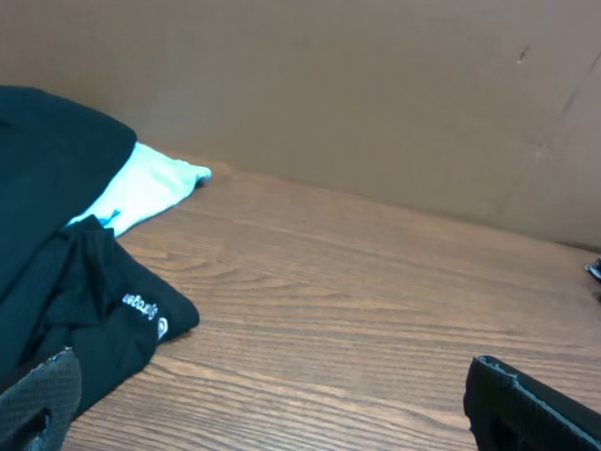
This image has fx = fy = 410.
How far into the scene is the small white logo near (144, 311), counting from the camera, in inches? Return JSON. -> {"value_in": 11.3}
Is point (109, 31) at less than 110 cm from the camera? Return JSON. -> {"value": true}
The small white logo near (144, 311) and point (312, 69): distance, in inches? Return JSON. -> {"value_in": 15.1}
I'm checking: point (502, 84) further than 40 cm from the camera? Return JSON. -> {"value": true}
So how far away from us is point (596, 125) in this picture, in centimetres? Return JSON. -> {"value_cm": 58.4}
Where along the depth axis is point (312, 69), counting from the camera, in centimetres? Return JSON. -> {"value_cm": 53.3}
